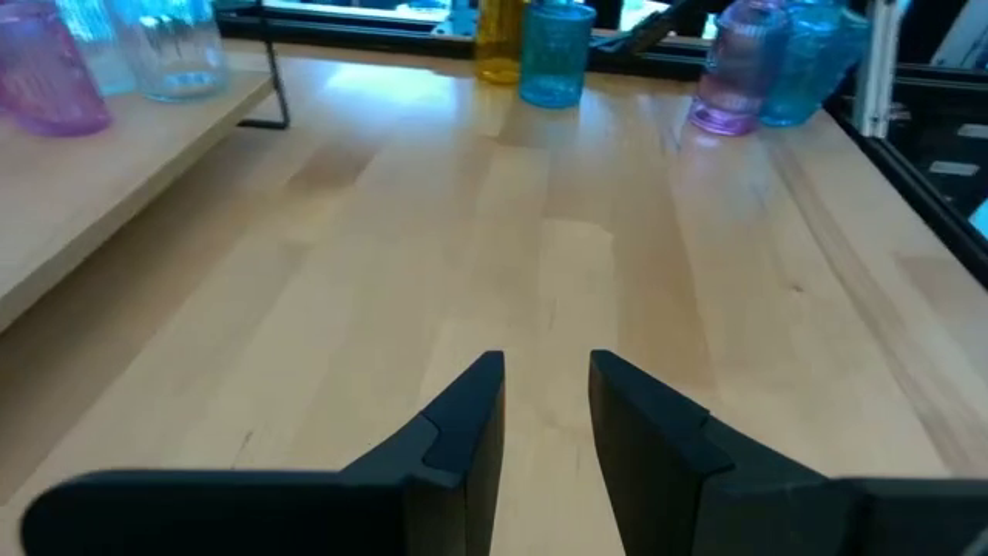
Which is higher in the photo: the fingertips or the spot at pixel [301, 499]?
In the photo, the fingertips appear higher than the spot at pixel [301, 499].

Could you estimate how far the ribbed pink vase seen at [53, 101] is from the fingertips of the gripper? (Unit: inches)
I estimate 13.9 inches.

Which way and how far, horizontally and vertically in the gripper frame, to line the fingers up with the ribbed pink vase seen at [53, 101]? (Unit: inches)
The gripper should go 10.8 inches left and 2.2 inches up.

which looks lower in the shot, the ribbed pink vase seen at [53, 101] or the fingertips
In the shot, the fingertips appear lower than the ribbed pink vase seen at [53, 101].

